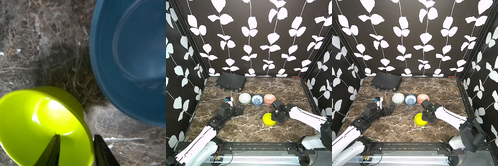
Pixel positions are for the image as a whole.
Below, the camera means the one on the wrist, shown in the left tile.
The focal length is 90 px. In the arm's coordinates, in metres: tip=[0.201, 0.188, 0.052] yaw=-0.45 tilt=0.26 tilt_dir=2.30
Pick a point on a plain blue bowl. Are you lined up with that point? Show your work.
Plain blue bowl: at (152, 57)
Spot straight below the gripper: (83, 111)
Gap right in the picture ≈ 0.067 m
Gap up in the picture ≈ 0.073 m
Picture right, in the arm's axes = (cos(yaw), sin(yaw)) = (cos(-0.45), sin(-0.45)) = (0.900, -0.435)
Picture up, in the arm's axes = (-sin(yaw), cos(yaw)) = (0.435, 0.900)
Move = gap right × picture right + gap up × picture up = 0.067 × (0.900, -0.435) + 0.073 × (0.435, 0.900) = (0.092, 0.037) m
Goal = tip + move = (0.201, 0.188) + (0.092, 0.037) = (0.293, 0.225) m
Length of the move = √(0.092² + 0.037²) = 0.099 m
Lined up (within 0.02 m)? 0.099 ≥ 0.02, so no
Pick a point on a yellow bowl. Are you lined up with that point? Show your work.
Yellow bowl: at (30, 122)
Spot straight below the gripper: (83, 111)
Gap right in the picture ≈ -0.071 m
Gap up in the picture ≈ -0.012 m
Picture right, in the arm's axes = (cos(yaw), sin(yaw)) = (cos(-0.45), sin(-0.45)) = (0.900, -0.435)
Picture up, in the arm's axes = (-sin(yaw), cos(yaw)) = (0.435, 0.900)
Move = gap right × picture right + gap up × picture up = -0.071 × (0.900, -0.435) + (-0.012) × (0.435, 0.900) = (-0.069, 0.020) m
Goal = tip + move = (0.201, 0.188) + (-0.069, 0.020) = (0.132, 0.208) m
Length of the move = √((-0.069)² + 0.020²) = 0.072 m
Lined up (within 0.02 m)? 0.072 ≥ 0.02, so no
